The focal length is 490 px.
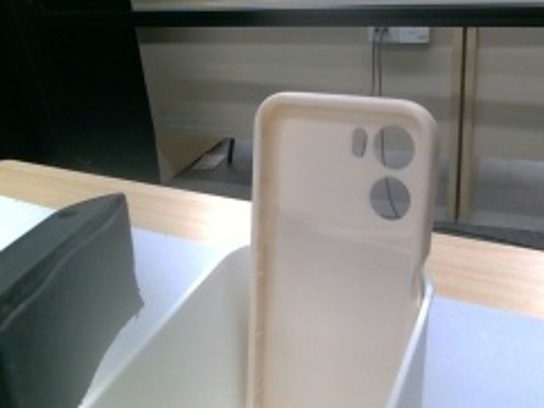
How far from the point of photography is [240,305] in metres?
0.244

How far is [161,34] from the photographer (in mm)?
1670

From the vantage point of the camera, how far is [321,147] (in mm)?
208

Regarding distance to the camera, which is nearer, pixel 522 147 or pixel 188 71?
pixel 522 147

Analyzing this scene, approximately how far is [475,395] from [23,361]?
0.247 m

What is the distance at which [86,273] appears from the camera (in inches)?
3.09

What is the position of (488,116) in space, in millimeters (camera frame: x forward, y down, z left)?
(1311, -247, -610)

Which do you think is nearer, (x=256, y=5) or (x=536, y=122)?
(x=256, y=5)

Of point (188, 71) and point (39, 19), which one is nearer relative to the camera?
point (39, 19)

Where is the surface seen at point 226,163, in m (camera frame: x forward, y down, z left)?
(2.060, -0.170, 0.180)

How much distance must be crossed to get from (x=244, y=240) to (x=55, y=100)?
4.405 feet

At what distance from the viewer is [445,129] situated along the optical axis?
4.539 feet

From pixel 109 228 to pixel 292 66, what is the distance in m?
1.477

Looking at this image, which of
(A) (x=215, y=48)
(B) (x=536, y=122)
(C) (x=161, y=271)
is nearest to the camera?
(C) (x=161, y=271)

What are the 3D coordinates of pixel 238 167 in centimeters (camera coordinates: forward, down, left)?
(201.6, -14.8, 13.1)

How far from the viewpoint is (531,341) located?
10.80 inches

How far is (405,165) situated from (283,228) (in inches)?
2.55

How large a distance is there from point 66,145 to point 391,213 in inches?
64.26

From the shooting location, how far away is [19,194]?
1.972 feet

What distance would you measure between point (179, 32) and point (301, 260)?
5.113 ft

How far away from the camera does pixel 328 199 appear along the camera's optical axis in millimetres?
212

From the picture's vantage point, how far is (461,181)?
1445mm

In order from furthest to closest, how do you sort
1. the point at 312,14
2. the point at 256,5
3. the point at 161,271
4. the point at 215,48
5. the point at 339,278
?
1. the point at 215,48
2. the point at 256,5
3. the point at 312,14
4. the point at 161,271
5. the point at 339,278
